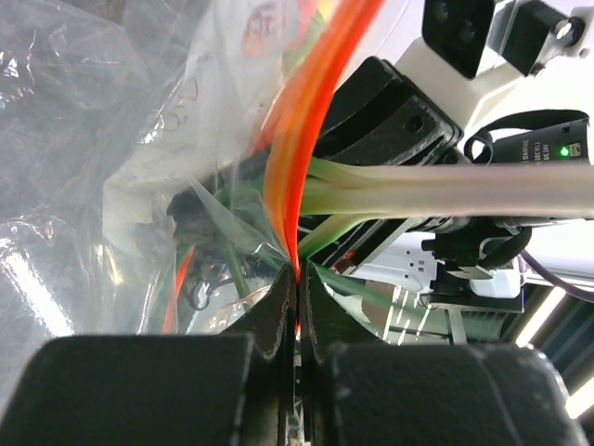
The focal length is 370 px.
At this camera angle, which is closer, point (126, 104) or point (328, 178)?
point (328, 178)

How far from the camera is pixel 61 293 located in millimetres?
271

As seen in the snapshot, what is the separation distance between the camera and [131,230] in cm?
30.9

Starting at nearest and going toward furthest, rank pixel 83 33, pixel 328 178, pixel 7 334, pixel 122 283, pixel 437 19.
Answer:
pixel 328 178
pixel 437 19
pixel 7 334
pixel 83 33
pixel 122 283

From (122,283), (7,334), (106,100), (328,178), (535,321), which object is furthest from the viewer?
(535,321)

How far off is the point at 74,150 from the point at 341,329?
0.264 metres

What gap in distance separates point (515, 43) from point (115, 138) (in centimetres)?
27.8

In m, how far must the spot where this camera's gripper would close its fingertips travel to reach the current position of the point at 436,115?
0.090

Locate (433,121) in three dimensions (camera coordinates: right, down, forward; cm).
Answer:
(5.5, -4.3, 15.2)

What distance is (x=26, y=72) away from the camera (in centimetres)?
21.9

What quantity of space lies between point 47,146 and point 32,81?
0.134ft

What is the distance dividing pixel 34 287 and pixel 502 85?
304mm

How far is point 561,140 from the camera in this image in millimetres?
198

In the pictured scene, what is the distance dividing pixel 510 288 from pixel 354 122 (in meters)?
0.367

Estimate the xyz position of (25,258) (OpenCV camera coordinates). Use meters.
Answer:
(-0.182, 0.023, 0.237)

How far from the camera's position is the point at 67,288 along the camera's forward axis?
0.275 meters

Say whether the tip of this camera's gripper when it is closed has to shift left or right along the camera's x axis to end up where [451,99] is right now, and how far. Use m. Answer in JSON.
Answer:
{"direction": "right", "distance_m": 0.072}

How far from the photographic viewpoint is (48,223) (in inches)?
9.99

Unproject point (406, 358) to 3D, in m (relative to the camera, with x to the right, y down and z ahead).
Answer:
(0.009, 0.012, 0.033)

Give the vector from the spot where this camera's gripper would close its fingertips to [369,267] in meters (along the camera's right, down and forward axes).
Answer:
(0.097, 0.042, 0.365)

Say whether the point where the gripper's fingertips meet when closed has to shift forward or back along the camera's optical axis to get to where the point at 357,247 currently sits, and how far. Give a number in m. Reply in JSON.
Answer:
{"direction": "forward", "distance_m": 0.051}

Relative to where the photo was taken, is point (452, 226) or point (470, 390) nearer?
point (470, 390)

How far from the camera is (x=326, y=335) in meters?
0.079

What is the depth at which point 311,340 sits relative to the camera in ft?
0.250

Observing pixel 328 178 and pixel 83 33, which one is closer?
pixel 328 178

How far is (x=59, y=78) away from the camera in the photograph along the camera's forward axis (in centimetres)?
24.4

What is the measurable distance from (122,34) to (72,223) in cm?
15.3
